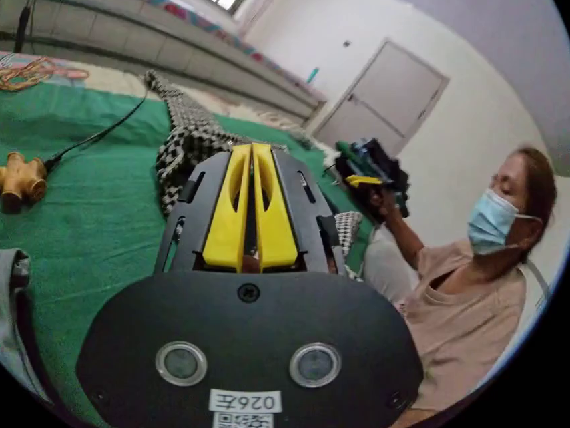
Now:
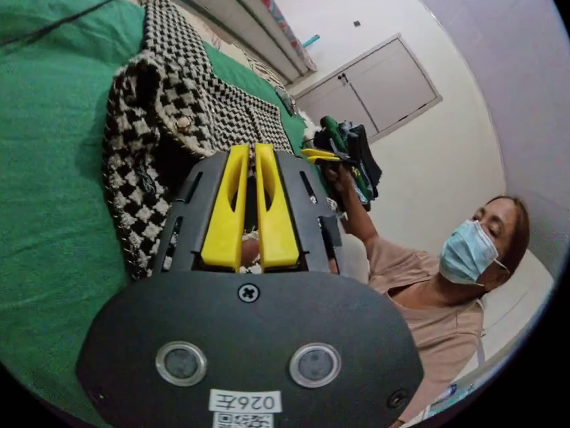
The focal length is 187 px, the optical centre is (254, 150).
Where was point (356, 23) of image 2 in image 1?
[346, 43]
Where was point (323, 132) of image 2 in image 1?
[341, 156]
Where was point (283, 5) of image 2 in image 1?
[278, 51]
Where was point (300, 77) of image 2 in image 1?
[314, 112]
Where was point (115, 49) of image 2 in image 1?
[155, 137]
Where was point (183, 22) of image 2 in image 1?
[195, 104]
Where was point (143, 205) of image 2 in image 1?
hidden
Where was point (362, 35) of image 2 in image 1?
[356, 52]
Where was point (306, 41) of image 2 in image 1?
[308, 77]
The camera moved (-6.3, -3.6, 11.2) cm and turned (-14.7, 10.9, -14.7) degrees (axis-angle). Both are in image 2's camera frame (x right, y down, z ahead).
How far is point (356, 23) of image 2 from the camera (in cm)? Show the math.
In image 1: (346, 43)
Lens distortion: too large to triangulate
Depth ≈ 211.0 cm
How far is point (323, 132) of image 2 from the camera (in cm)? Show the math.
In image 1: (341, 156)
Lens distortion: small
Without the rotation = (341, 156) rotated by (14.7, -10.9, 14.7) degrees = (304, 125)
Parallax in x = 304 - 323 = -19 px
Pixels from centre = 304 - 254 = 50 px
Depth = (focal length * move right - pixels from centre * move ahead) / parallax = (187 * (-6.3) - 50 * 11.2) / (-19) = (-1178.1 - 560) / (-19) = -1738.1 / (-19) = 91.5 cm
